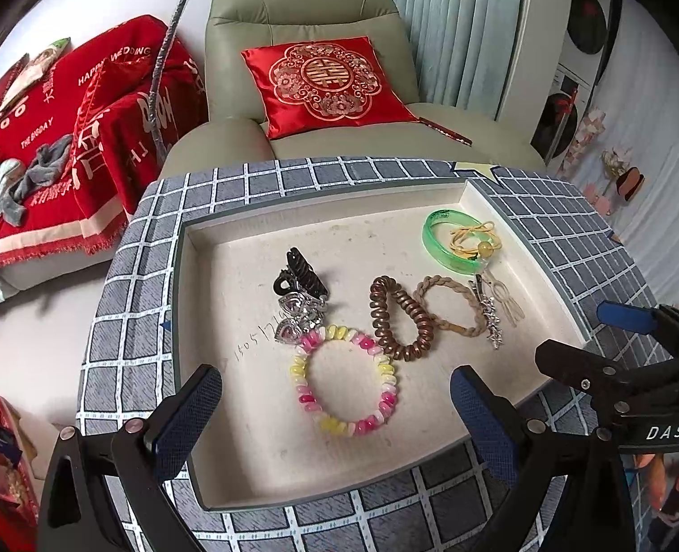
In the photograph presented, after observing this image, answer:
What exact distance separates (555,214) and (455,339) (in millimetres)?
309

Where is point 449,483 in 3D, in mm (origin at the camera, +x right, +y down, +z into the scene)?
(69, 127, 125)

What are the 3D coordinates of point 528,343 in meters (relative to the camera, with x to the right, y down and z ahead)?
(0.157, 0.054, 0.185)

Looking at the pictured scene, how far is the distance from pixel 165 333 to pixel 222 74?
878 millimetres

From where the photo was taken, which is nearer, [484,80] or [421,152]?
[421,152]

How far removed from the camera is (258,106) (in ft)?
2.356

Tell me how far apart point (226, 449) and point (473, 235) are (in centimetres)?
28.0

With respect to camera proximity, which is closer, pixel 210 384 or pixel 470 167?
pixel 210 384

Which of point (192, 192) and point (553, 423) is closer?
point (553, 423)

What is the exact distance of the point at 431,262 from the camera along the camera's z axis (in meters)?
0.228

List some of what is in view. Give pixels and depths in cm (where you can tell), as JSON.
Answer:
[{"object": "brown coil tie", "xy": [398, 319]}, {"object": "green bangle", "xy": [440, 241]}, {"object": "braided tan tie", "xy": [449, 306]}, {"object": "shallow cream tray", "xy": [252, 452], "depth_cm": 13.2}, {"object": "green armchair", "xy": [333, 129], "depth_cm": 61.9}]

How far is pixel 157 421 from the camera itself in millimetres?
62

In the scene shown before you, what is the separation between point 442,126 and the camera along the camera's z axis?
0.624 metres

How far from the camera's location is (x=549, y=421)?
0.474 feet

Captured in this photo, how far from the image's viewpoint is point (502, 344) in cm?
18.3

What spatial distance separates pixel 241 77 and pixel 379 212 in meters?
0.766

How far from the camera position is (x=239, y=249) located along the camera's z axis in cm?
22.7

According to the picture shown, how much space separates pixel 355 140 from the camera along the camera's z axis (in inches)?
22.85
